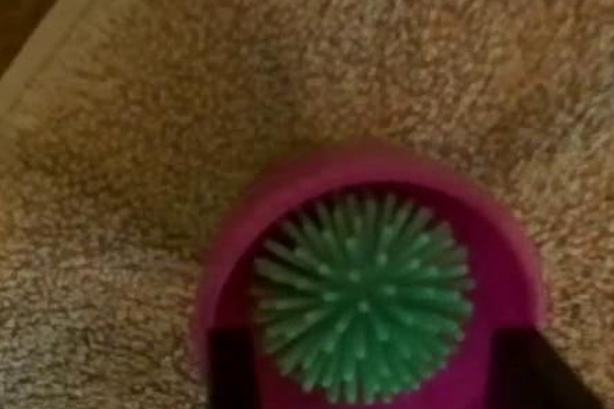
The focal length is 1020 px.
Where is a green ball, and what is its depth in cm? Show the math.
Location: (363, 273)
Opposite edges: (254, 299), (471, 299)
Apparent span = 471 - 254 = 217 px
Real span ≈ 3.5 cm
Distance = focal length * real span / apparent span = 1020 * 3.5 / 217 = 16.5 cm
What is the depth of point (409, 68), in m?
0.186
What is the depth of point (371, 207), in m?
0.162
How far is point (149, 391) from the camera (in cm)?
21.3
